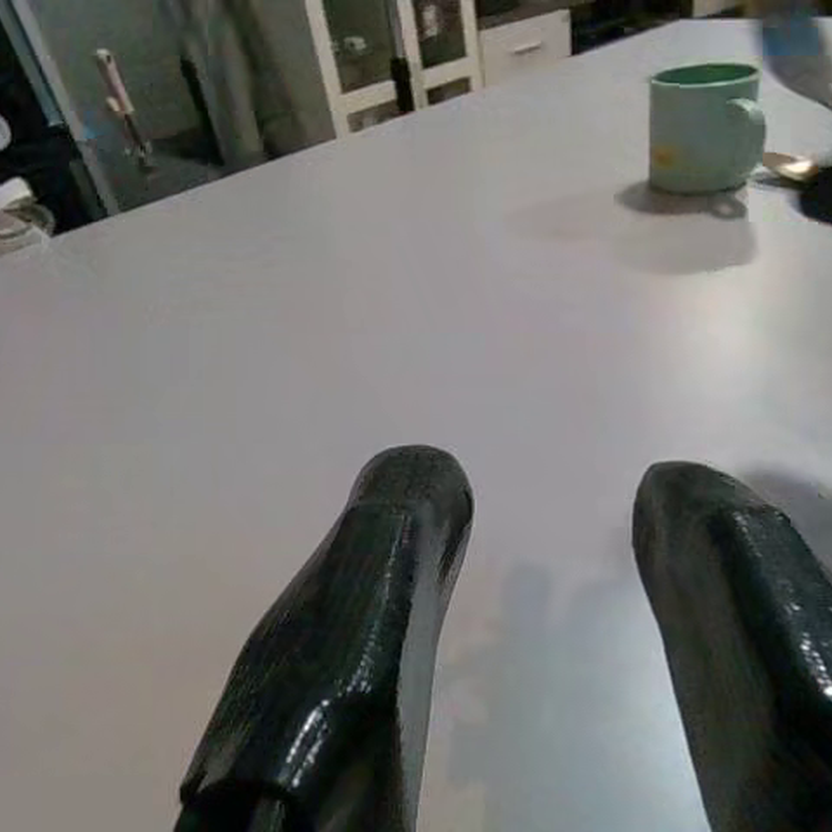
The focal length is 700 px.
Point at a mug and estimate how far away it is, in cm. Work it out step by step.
Position in the image: (706, 117)
Opposite edges: (650, 129), (765, 129)
Span in pixels = 765 - 650 = 115 px
Actual span ≈ 8.0 cm
Depth = focal length × actual span / span in pixels = 700 × 8.0 / 115 = 48.7 cm
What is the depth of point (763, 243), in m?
0.444
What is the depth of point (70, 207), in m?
0.947
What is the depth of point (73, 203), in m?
0.951
